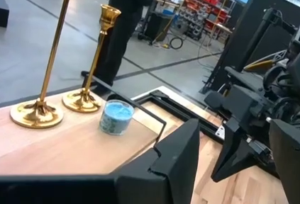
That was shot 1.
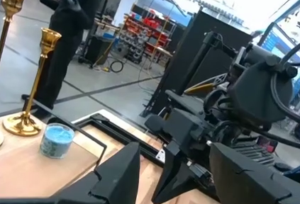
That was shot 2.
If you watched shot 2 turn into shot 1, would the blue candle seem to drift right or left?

Right

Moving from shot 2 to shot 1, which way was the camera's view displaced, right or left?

Left

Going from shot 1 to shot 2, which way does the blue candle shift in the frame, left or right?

Left

